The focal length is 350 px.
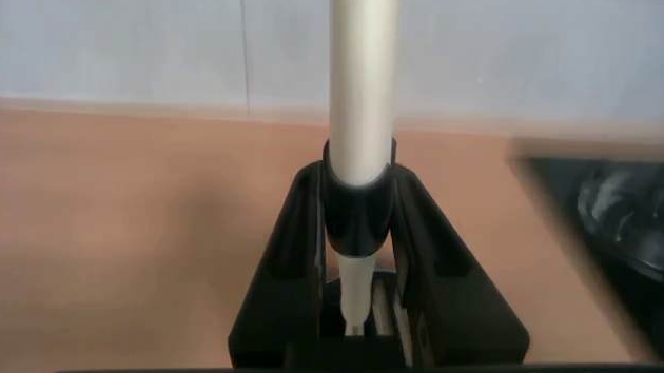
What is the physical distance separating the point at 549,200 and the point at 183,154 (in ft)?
2.029

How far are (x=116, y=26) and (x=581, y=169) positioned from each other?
86.5 centimetres

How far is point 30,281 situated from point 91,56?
413mm

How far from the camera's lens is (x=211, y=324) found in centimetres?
36.9

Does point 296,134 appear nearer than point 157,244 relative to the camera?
No

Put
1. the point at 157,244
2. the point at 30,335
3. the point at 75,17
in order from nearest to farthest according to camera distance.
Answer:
the point at 30,335 < the point at 157,244 < the point at 75,17

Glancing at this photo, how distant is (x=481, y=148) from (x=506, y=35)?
0.211m

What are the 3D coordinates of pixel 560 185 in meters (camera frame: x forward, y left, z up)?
(0.615, -0.415, 0.001)

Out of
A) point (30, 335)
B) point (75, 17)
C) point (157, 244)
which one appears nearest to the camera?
point (30, 335)

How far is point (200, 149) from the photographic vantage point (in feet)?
1.794

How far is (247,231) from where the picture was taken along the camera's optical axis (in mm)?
455

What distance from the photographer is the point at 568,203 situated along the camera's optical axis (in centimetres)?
58.8

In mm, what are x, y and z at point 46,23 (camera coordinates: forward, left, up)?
(545, 463, 265)

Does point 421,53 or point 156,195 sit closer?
point 156,195

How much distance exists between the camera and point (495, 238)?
517 mm

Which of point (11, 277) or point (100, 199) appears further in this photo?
point (100, 199)

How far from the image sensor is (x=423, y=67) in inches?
26.15

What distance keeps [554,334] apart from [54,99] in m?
0.843

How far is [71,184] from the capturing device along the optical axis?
0.462 m

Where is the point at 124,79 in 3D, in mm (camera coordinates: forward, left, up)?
(621, 382, 197)

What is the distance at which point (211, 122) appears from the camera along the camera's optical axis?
59.4 cm

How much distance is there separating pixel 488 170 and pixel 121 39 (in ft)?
2.243

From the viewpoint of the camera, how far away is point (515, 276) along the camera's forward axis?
18.69 inches
